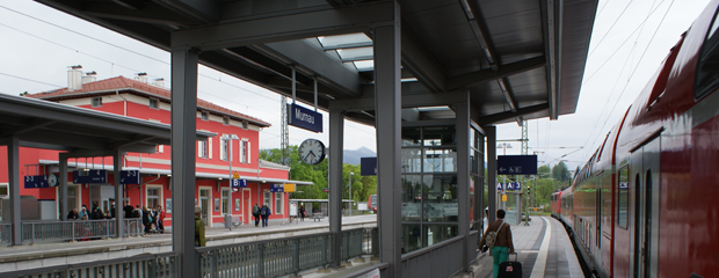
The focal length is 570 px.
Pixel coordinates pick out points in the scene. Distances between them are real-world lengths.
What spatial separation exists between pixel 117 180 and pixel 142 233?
348cm

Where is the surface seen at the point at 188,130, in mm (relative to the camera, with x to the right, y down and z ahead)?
(-2433, -124, 8125)

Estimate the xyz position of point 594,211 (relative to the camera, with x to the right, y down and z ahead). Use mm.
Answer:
(4651, 1436, 11312)

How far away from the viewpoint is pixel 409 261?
27.3 feet

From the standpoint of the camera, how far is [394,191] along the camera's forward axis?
7.86 meters

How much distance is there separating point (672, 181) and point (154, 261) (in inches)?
230

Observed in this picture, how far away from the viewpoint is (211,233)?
26.2 metres

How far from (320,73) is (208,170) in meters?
27.5

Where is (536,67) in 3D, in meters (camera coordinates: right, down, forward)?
(3.65, -1.47, 11.80)

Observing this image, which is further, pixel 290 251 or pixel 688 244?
pixel 290 251

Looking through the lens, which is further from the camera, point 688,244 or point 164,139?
point 164,139

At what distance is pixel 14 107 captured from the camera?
14109 millimetres

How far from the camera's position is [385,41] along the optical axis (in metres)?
7.81

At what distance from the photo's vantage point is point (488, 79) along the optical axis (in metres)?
12.3

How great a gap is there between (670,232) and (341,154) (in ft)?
34.3

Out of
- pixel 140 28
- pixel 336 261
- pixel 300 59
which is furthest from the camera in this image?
pixel 336 261

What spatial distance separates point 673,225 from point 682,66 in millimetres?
1102

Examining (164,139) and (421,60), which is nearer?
(421,60)

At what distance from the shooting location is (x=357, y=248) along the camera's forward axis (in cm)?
1474

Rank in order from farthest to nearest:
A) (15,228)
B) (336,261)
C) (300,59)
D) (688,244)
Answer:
(15,228) > (336,261) > (300,59) > (688,244)

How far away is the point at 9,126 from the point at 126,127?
3.32 m

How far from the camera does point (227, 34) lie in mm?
8242

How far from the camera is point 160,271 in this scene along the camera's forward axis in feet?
24.0
